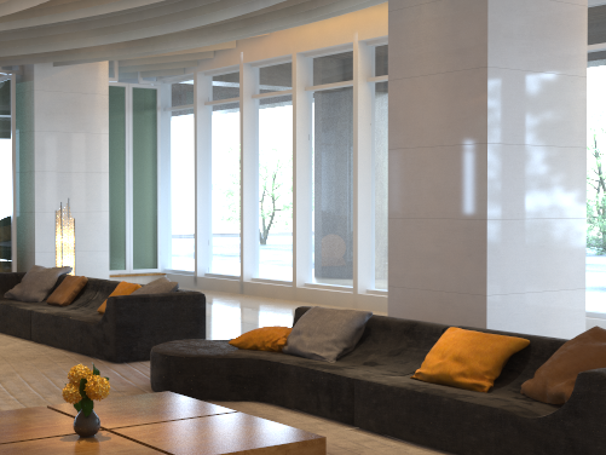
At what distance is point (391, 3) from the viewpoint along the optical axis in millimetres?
9718

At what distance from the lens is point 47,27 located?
1458 cm

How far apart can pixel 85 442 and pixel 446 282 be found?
4.65 metres

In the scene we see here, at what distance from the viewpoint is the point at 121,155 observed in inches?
706

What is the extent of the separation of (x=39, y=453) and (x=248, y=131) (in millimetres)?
11610

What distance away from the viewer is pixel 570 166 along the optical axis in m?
9.39

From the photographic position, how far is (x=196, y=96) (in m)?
17.3

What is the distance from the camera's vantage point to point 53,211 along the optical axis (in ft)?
54.9

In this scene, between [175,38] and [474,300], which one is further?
[175,38]

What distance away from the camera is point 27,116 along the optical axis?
54.9 feet

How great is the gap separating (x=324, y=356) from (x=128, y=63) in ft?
37.9

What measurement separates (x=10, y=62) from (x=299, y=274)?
5.64 m

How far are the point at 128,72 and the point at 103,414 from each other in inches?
505

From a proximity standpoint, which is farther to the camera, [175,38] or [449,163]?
[175,38]

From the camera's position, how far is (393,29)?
9.70 metres

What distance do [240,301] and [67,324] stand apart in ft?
17.5

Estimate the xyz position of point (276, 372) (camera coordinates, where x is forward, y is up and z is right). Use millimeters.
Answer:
(7195, -969, -179)

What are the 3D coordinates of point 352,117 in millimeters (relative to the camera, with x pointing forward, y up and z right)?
(14449, 1475, 667)

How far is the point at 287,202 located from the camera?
51.5 feet

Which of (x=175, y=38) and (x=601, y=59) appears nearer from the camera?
(x=601, y=59)

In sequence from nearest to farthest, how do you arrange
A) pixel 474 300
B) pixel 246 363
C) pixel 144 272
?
pixel 246 363, pixel 474 300, pixel 144 272

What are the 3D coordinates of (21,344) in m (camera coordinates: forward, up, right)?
(10.44, -1.14, -2.74)

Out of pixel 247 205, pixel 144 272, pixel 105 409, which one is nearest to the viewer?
pixel 105 409
